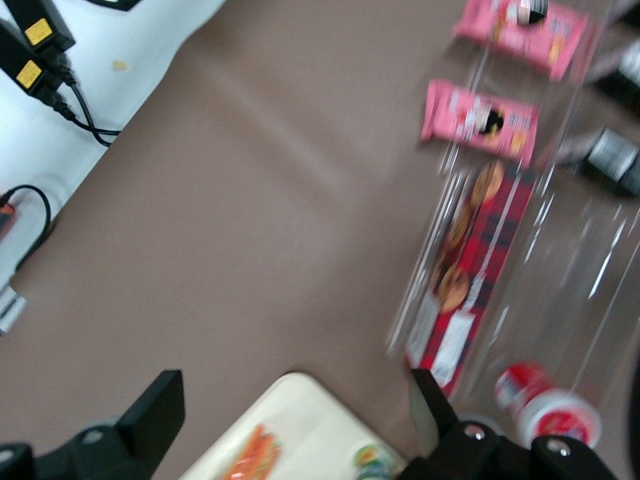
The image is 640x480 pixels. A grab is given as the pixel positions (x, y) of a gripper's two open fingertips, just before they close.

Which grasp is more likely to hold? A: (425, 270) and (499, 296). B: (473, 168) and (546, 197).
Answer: A

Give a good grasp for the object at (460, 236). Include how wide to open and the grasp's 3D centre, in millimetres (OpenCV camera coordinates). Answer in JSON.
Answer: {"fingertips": [[435, 258], [497, 290]], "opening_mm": 71, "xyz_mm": [146, 35, 396]}

